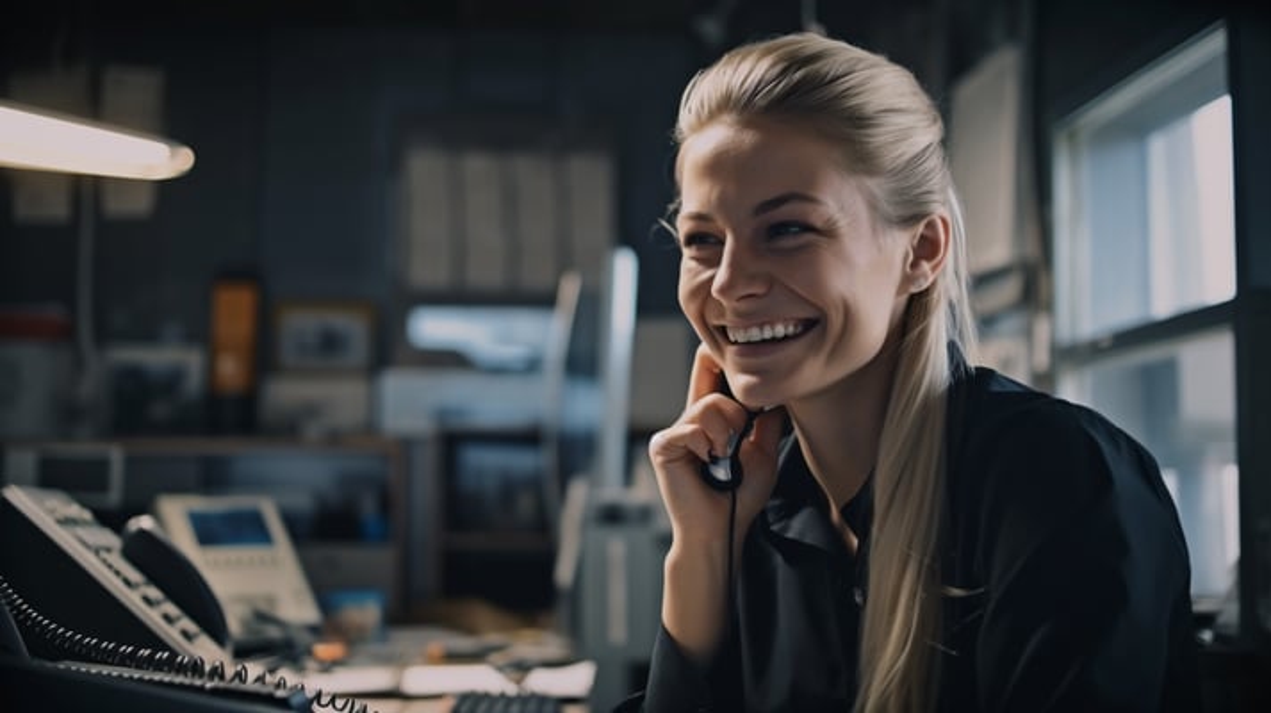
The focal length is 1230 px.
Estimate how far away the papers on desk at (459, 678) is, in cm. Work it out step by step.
Opposite edges: (398, 687), (516, 685)
Actual size ≈ 17.3 cm
Size in pixels = √((516 − 398)² + (687 − 685)²) = 118 px
Distance from the camera = focal length × actual size ÷ size in pixels = 1230 × 17.3 ÷ 118 = 180.3 cm
